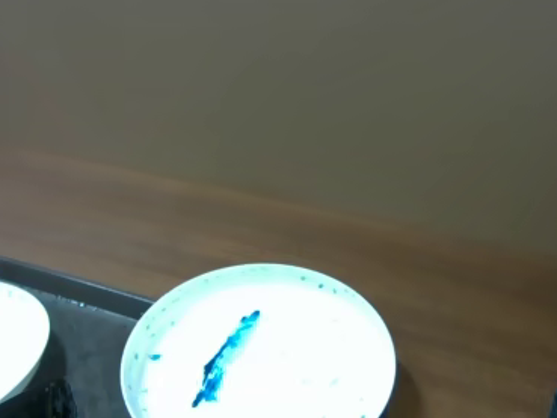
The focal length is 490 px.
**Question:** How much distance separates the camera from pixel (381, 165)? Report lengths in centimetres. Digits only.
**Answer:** 60.5

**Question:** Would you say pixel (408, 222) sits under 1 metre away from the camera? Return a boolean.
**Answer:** true

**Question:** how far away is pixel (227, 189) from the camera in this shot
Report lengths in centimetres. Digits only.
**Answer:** 69.3

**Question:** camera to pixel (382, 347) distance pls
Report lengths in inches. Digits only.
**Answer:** 13.3

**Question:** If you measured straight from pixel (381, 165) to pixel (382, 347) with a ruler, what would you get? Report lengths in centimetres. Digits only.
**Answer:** 31.2

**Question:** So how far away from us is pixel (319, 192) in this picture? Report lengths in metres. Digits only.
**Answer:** 0.649

